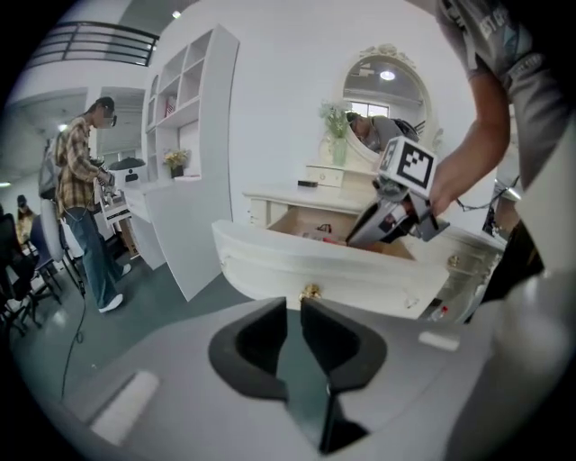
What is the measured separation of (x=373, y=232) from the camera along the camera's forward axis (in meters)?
0.20

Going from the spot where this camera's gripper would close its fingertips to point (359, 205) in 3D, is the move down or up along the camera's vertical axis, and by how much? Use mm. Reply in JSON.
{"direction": "up", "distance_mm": 116}

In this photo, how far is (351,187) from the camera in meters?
0.60

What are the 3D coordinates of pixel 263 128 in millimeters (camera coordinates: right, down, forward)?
(-178, -645, 729)

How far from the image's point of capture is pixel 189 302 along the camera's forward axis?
2.463 feet

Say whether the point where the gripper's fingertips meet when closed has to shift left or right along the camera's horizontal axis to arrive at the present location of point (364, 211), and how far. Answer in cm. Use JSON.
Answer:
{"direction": "right", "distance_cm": 13.4}

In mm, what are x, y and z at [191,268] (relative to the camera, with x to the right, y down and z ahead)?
(-662, 255, 760)

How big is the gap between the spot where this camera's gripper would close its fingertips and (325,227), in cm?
37.2

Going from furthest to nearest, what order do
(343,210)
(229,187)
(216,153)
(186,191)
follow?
1. (229,187)
2. (216,153)
3. (186,191)
4. (343,210)

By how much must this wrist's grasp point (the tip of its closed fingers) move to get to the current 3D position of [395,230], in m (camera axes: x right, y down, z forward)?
(0.185, -0.052, 0.106)

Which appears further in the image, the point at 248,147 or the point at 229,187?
the point at 229,187

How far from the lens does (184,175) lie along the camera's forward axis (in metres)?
1.10

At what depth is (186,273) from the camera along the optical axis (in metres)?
0.73

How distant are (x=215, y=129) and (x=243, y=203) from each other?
558 millimetres

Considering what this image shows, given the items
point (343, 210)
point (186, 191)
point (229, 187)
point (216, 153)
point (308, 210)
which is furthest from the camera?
point (229, 187)

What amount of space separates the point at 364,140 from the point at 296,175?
0.42 m

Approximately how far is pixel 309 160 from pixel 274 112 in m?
0.38

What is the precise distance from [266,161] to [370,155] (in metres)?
0.60

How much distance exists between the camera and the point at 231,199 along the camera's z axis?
3.343 ft

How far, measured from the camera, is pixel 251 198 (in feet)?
1.38

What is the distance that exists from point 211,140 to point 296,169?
589mm

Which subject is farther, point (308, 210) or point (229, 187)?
point (229, 187)

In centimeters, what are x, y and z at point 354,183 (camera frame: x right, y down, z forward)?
(30.1, -22.7, 59.9)

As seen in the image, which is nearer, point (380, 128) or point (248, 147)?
point (380, 128)

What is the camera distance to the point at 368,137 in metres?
0.56

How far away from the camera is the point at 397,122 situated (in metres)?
0.47

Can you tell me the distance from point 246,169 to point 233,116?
0.41 metres
